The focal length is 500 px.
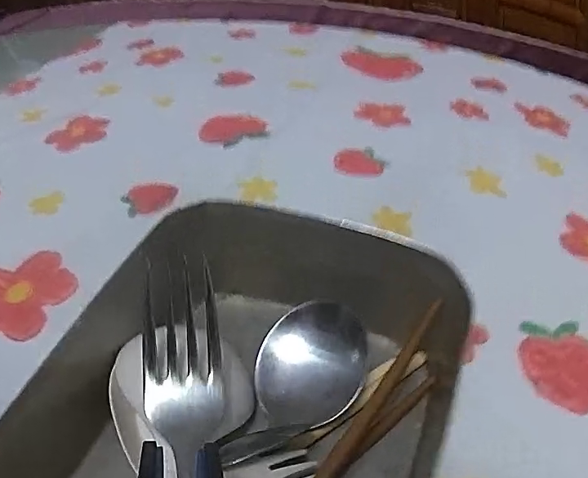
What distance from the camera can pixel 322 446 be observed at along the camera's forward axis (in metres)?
0.164

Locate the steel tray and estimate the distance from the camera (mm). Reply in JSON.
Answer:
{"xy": [344, 243], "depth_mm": 195}

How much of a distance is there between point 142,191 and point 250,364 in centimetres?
15.3

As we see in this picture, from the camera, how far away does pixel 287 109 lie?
0.391 m

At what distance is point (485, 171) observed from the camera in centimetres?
32.7

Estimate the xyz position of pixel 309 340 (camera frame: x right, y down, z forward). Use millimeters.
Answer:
(6, 36, 178)

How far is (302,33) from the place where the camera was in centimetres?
54.9

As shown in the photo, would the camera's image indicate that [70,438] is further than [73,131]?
No

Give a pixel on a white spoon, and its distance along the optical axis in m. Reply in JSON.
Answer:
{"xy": [128, 390], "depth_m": 0.160}

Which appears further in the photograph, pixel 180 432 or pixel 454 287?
pixel 454 287

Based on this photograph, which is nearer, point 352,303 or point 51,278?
point 352,303

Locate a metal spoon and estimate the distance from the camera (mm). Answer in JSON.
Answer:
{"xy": [312, 353], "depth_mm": 174}

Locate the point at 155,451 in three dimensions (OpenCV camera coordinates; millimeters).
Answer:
(-31, 49, 106)

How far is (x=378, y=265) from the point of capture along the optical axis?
0.635ft

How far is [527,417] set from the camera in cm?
18.8

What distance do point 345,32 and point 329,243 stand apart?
433 mm

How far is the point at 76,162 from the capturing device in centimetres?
34.0

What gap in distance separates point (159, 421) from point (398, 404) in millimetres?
95

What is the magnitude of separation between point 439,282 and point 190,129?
24.9cm

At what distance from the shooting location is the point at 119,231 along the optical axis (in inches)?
10.85
